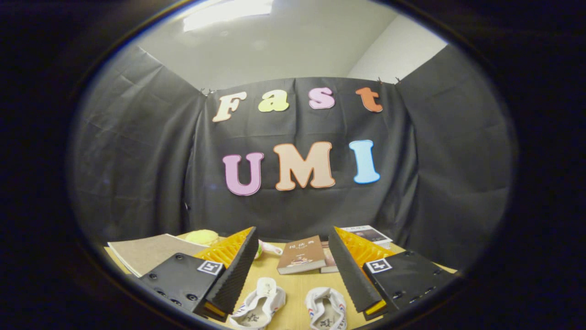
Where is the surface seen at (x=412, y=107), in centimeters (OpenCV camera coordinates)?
(89.7, -56.1, 79.6)

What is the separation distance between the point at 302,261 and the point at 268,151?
78.5 centimetres

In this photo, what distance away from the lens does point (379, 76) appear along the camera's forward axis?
1.02 m

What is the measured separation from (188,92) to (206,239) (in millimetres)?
1355

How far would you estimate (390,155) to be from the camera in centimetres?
87.7

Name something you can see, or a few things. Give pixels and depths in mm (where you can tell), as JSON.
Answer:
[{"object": "grey folder", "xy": [151, 252]}, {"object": "yellow-green ball", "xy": [201, 237], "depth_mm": 500}, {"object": "magazine", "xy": [371, 234], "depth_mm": 515}, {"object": "brown book", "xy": [301, 260], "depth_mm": 436}, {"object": "wooden table", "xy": [295, 286]}]

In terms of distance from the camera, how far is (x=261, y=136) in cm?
101.5

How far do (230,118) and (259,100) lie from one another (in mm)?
293

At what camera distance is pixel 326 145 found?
97.2 cm

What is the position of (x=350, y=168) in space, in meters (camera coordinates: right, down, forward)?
(0.346, -0.014, 0.925)

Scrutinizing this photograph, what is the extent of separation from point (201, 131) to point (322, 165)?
1.03 metres

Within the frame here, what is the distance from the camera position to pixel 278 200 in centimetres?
92.6

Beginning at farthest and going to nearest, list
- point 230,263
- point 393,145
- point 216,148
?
point 216,148 → point 393,145 → point 230,263

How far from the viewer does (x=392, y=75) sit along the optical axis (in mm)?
866

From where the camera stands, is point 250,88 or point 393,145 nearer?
point 393,145

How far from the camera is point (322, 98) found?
1047 millimetres

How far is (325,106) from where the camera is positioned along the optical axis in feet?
3.38

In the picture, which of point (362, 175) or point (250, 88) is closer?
point (362, 175)
